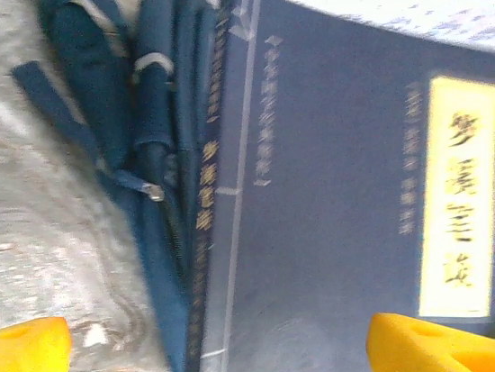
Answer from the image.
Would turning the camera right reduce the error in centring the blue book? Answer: yes
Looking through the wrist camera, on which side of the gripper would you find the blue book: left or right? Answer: right
